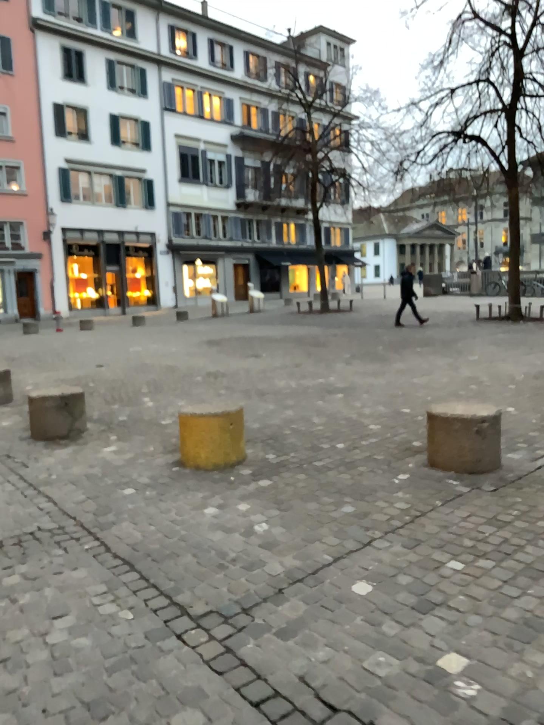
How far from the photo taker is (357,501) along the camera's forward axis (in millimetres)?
3662

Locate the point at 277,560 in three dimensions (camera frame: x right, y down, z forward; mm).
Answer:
(34, 1007, 2959)

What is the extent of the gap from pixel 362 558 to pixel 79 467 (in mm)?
2590

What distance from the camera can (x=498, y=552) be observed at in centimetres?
291

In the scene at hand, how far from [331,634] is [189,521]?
1.37 meters

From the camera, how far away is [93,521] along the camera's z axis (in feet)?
11.8

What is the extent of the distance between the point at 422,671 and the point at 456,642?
213mm

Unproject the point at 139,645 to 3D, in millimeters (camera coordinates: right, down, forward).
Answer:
(-503, 1111, 2311)

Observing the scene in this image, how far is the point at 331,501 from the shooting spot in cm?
368

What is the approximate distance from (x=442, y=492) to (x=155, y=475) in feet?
6.45

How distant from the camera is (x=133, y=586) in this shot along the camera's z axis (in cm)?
278

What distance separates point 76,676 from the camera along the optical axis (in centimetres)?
212

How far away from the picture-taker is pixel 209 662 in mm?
2199

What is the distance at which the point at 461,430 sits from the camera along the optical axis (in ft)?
13.2

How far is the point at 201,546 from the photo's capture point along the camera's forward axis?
10.4ft

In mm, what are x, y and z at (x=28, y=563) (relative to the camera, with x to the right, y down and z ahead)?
(-1218, 1051, 3045)
